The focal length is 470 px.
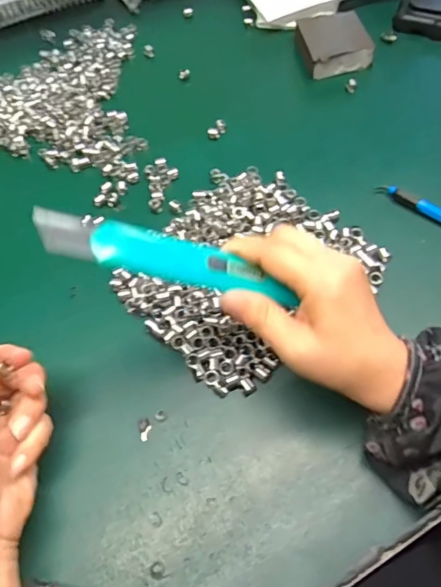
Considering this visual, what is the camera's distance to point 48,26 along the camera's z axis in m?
0.58

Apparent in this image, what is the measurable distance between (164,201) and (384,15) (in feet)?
1.22

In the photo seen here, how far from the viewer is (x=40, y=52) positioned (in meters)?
0.55

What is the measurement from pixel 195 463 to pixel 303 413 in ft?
0.26

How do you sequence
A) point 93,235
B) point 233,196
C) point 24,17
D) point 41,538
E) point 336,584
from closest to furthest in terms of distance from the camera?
point 93,235 < point 336,584 < point 41,538 < point 233,196 < point 24,17

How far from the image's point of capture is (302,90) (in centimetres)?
50.2

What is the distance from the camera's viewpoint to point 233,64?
1.730ft

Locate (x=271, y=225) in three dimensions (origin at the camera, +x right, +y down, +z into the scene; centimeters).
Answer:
(4.3, -5.8, 39.0)

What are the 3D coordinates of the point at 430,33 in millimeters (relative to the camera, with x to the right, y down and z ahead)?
(246, -305, 507)

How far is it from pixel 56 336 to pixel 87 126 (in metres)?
0.22

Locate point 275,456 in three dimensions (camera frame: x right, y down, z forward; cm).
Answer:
(3.6, 10.5, 31.1)

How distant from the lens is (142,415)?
0.33 metres

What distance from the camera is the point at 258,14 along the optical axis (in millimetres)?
539

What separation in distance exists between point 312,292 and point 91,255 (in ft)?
0.38

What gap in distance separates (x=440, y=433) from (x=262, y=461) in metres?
0.11

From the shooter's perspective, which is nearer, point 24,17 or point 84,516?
point 84,516

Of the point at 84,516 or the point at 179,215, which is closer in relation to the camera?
the point at 84,516

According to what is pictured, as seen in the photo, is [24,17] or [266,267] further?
[24,17]

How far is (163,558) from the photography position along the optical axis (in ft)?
0.96

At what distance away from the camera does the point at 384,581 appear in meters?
0.31

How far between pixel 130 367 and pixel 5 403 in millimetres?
81

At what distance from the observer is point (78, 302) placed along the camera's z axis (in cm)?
38.1

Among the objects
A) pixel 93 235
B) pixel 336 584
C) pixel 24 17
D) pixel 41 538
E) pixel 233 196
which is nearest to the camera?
pixel 93 235
